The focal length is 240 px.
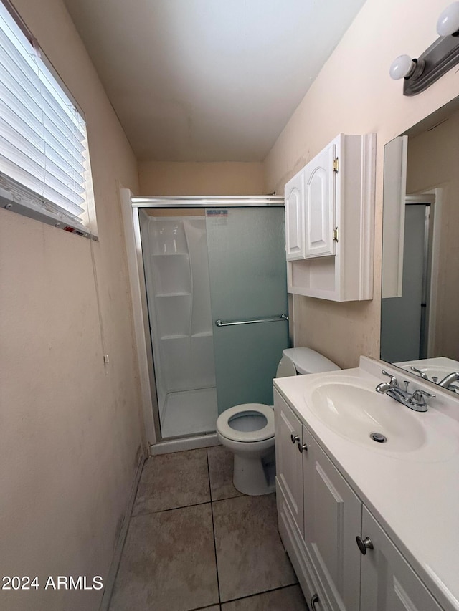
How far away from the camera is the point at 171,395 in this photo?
8.57 ft

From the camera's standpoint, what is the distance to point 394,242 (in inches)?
39.9

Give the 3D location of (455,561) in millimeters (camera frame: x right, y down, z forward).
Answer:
(387, 439, 410)

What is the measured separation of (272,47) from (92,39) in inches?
33.7

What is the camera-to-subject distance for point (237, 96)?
151 cm

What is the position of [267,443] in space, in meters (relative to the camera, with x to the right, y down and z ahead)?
(0.23, 0.81, 1.41)

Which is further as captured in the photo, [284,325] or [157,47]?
[284,325]

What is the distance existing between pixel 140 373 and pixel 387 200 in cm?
184

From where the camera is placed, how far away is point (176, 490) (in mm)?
1538

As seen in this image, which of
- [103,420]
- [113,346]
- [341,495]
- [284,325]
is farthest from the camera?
[284,325]

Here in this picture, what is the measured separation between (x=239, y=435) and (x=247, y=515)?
0.42m

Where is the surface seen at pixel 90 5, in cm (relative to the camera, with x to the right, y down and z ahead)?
(-56, -121, 96)

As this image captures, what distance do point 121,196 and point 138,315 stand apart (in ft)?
2.73

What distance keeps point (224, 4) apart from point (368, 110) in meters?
0.74

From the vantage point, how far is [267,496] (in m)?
1.47

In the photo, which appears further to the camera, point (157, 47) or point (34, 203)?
point (157, 47)

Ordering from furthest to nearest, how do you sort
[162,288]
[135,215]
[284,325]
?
1. [162,288]
2. [284,325]
3. [135,215]

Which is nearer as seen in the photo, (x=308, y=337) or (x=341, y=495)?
(x=341, y=495)

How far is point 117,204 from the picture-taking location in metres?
1.58

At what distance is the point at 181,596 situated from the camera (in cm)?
102

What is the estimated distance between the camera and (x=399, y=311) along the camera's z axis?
103 cm

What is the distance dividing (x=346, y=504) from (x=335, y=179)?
1189mm

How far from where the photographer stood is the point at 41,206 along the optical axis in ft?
2.37
